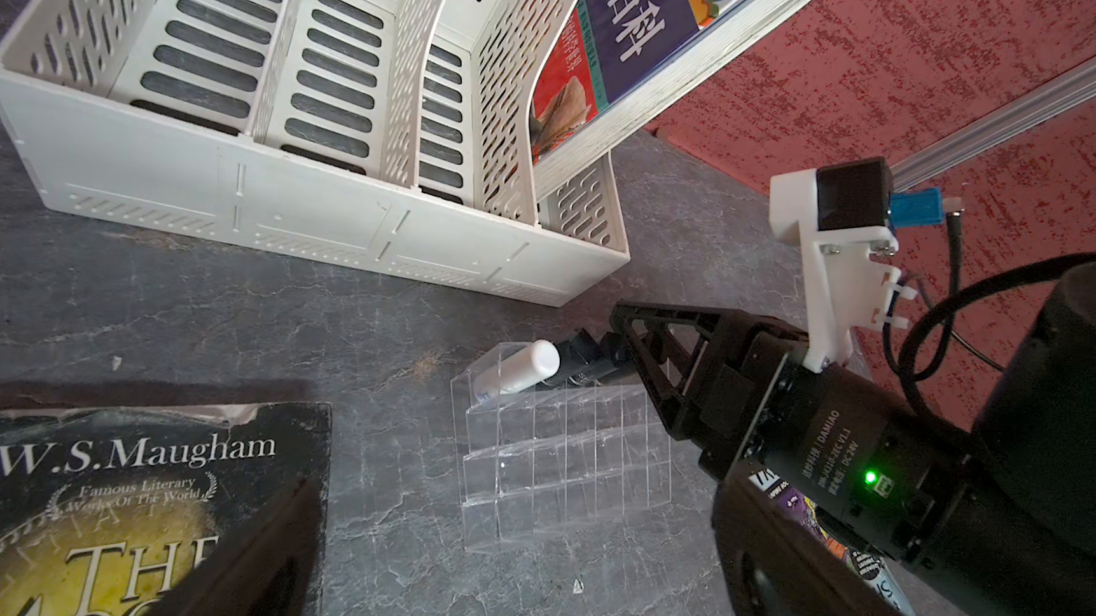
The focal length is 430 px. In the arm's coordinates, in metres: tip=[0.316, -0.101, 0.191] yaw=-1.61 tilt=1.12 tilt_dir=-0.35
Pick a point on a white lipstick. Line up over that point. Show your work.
White lipstick: at (523, 365)
Spot straight below the gripper: (334, 527)
Gap right in the picture ≈ 0.062 m
Gap up in the picture ≈ 0.066 m
Picture right, in the arm's axes = (cos(yaw), sin(yaw)) = (cos(-1.61), sin(-1.61)) = (-0.039, -0.999)
Picture up, in the arm's axes = (-sin(yaw), cos(yaw)) = (0.999, -0.039)
Move = gap right × picture right + gap up × picture up = 0.062 × (-0.039, -0.999) + 0.066 × (0.999, -0.039) = (0.064, -0.065) m
Goal = tip + move = (0.316, -0.101) + (0.064, -0.065) = (0.380, -0.166) m
Distance to move = √(0.064² + (-0.065)²) = 0.091 m
Lined up to begin with (within 0.02 m)? 0.091 ≥ 0.02, so no
